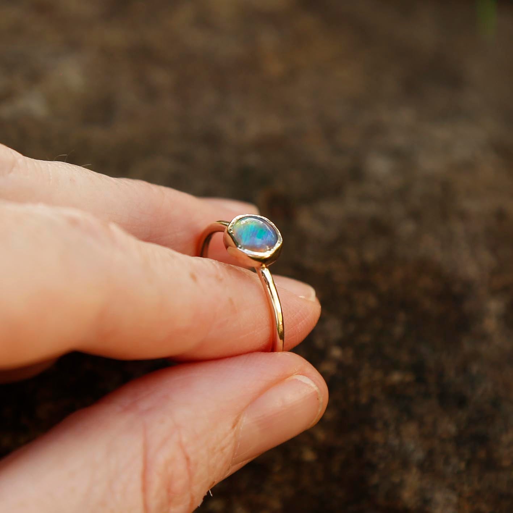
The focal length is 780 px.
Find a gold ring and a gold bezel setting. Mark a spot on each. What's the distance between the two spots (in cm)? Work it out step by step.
Gold ring: at (254, 255), depth ~ 11.3 cm
Gold bezel setting: at (249, 253), depth ~ 11.3 cm
Offset in the image plane ~ 0.1 cm
Depth offset = 11.3 - 11.3 = 0.0 cm
Distance = sqrt(offset in the image plane**2 + depth offset**2) = sqrt(0.1**2 + 0.0**2) = 0.1 cm
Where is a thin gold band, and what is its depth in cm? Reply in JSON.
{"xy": [264, 280], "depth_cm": 11.3}
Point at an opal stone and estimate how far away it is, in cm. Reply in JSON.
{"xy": [254, 234], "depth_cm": 11.5}
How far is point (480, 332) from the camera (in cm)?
13.4
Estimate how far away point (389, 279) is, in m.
0.139
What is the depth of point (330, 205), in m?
0.150
